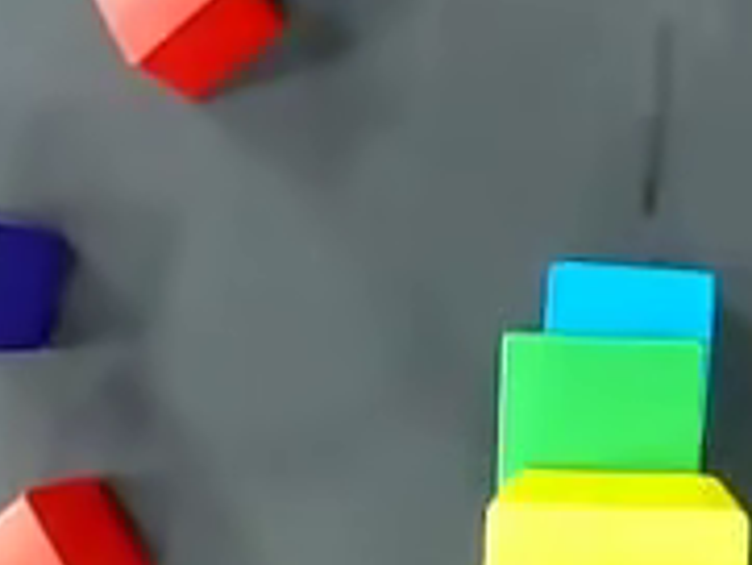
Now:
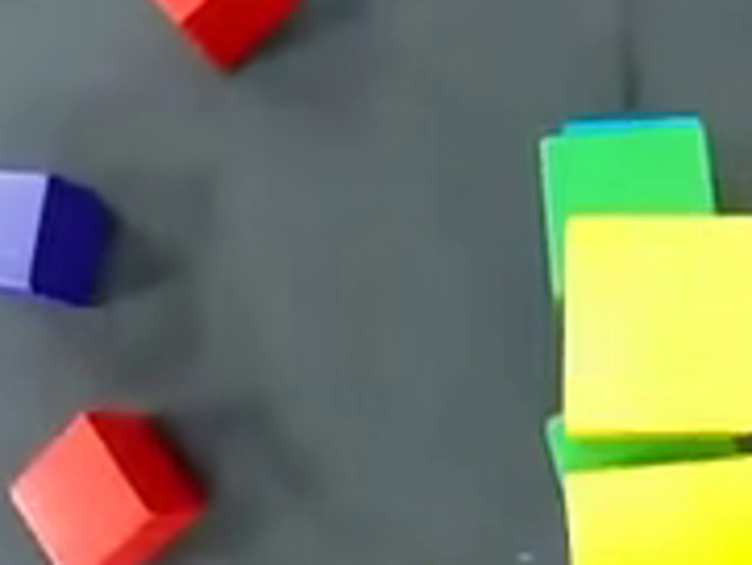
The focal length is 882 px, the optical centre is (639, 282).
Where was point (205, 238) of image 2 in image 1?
[165, 291]
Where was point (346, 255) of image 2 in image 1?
[312, 335]
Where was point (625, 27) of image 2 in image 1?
[656, 99]
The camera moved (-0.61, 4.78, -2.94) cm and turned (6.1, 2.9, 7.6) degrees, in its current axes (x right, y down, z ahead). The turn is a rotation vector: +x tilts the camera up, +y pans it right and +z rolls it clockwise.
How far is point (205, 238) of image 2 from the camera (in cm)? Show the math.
In image 1: (165, 291)
Lens distortion: too large to triangulate
Estimated depth ≈ 20.6 cm
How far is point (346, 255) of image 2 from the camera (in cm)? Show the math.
In image 1: (312, 335)
Lens distortion: too large to triangulate
Estimated depth ≈ 20.8 cm
